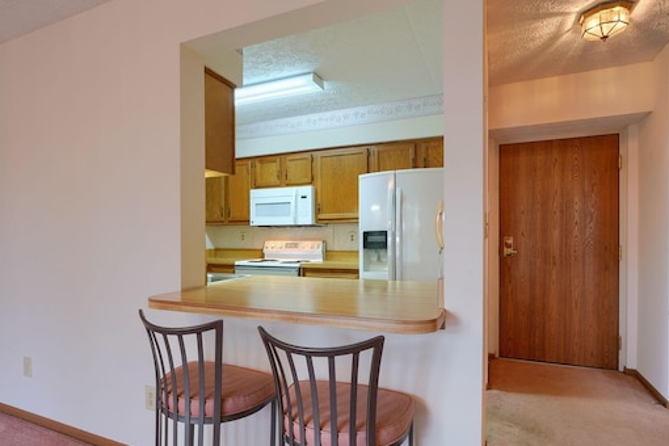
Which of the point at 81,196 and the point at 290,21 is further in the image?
the point at 81,196

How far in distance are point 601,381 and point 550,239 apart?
3.87 ft

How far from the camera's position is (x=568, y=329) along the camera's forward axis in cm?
353

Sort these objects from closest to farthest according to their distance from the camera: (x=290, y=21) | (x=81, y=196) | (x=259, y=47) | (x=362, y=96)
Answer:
(x=290, y=21) < (x=81, y=196) < (x=259, y=47) < (x=362, y=96)

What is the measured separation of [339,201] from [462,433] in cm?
289

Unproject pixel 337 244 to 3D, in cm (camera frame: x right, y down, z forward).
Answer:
(2, 25, 442)

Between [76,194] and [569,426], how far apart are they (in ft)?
10.5

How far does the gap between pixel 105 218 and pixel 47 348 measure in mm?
930

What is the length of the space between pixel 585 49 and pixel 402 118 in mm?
1556

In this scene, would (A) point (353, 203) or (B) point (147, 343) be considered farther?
(A) point (353, 203)

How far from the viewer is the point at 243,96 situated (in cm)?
350

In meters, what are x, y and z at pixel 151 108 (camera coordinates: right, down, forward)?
(-0.91, -0.57, 1.91)

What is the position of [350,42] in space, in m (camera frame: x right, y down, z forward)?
(0.10, -1.18, 2.63)

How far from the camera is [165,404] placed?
55.2 inches

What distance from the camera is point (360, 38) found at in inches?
102

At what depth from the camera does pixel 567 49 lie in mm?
2772

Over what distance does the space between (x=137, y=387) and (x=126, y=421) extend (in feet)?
0.70

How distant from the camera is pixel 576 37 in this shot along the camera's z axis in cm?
261

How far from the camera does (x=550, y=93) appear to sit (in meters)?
3.24

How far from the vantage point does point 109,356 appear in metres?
2.02

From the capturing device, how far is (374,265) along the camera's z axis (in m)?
3.54

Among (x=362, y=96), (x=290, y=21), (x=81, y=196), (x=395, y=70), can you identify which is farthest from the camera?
(x=362, y=96)
